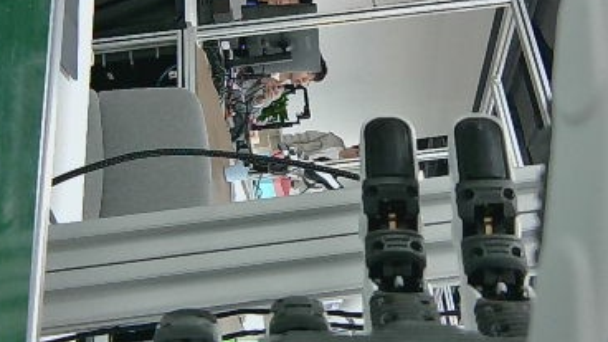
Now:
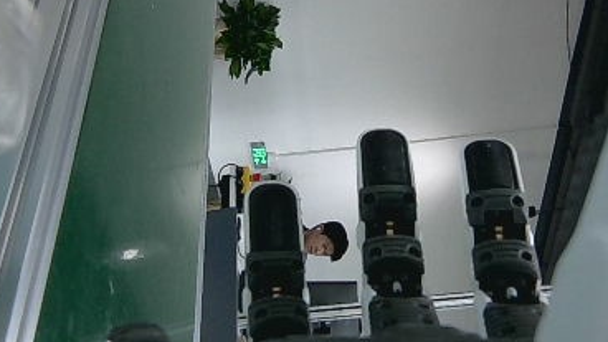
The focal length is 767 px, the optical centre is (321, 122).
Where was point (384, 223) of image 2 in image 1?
moved
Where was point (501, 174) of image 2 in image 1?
moved
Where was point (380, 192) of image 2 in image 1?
moved
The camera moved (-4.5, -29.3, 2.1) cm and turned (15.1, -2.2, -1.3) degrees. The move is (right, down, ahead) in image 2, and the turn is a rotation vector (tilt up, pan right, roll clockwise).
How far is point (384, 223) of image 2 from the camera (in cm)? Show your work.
Same point in image 1: it moved, so can't triangulate
Estimated depth ≈ 21.1 cm
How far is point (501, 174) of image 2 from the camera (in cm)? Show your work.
Same point in image 1: it moved, so can't triangulate
Estimated depth ≈ 21.9 cm
